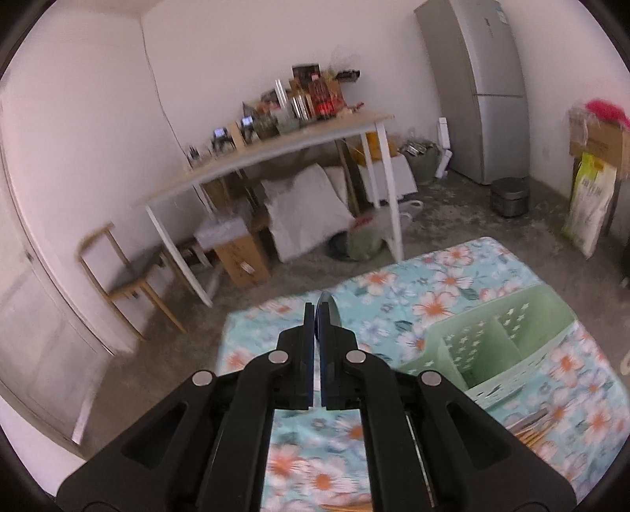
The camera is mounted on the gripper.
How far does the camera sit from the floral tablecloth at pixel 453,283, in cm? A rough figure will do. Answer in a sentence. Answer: The estimated depth of the floral tablecloth at pixel 453,283 from the camera is 34 cm.
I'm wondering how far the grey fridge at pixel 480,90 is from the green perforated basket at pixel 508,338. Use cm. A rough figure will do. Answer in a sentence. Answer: The estimated distance from the grey fridge at pixel 480,90 to the green perforated basket at pixel 508,338 is 186 cm.
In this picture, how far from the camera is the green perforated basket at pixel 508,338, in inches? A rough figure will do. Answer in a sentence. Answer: Seen from the camera, the green perforated basket at pixel 508,338 lies at a depth of 6 in.
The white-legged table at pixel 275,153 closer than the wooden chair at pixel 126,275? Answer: Yes.
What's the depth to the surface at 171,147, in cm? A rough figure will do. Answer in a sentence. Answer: The camera is separated from the surface at 171,147 by 192 cm.
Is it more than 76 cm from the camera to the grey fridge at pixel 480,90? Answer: Yes.
